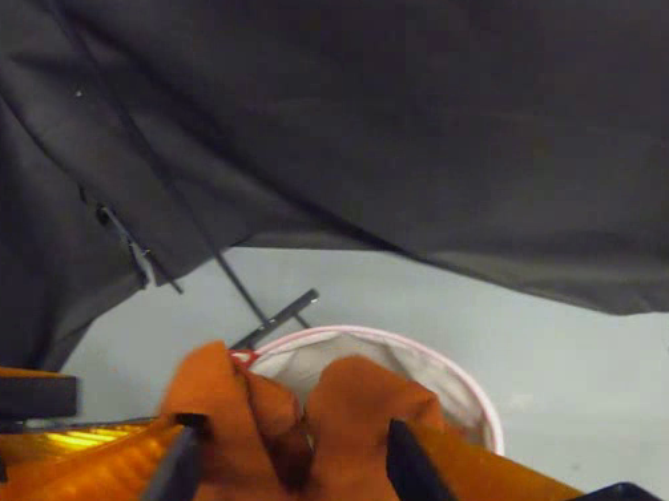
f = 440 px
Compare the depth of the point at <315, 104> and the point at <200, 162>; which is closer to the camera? the point at <315, 104>
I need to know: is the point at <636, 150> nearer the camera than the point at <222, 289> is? yes
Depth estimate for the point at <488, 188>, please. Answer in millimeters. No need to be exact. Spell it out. seven hundred sixty-seven millimetres
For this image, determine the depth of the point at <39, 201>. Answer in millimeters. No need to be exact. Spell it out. nine hundred twelve millimetres
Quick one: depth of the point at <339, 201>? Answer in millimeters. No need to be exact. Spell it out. nine hundred twenty-four millimetres
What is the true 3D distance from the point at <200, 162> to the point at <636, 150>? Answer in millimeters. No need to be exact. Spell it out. nine hundred fifteen millimetres
